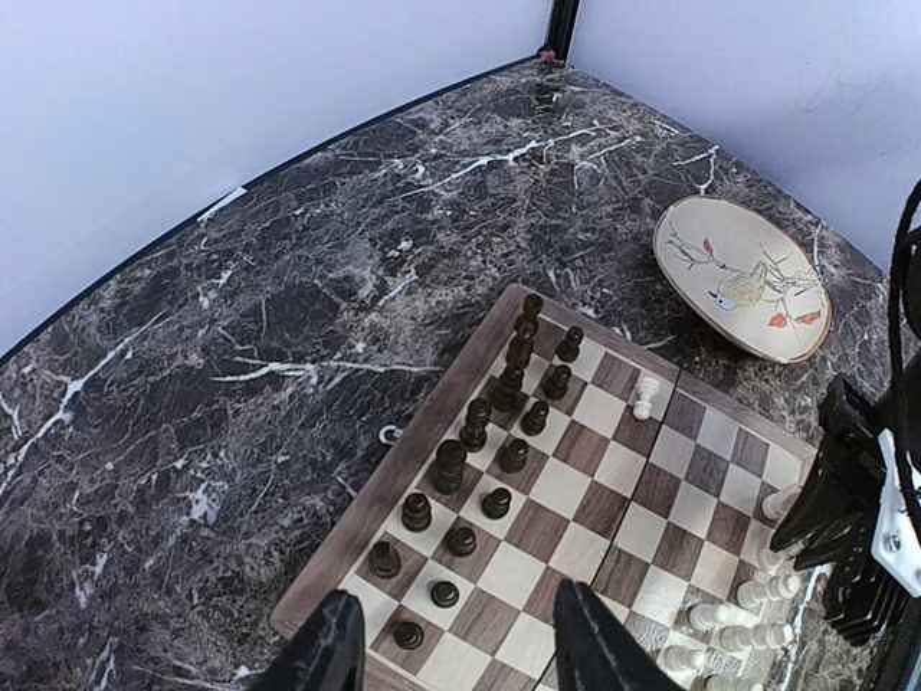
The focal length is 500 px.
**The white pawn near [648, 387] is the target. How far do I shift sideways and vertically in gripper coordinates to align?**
13.4 cm right, 6.9 cm down

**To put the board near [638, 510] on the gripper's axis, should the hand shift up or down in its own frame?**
down

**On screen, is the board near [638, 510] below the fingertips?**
no

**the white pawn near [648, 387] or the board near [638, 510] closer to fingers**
board

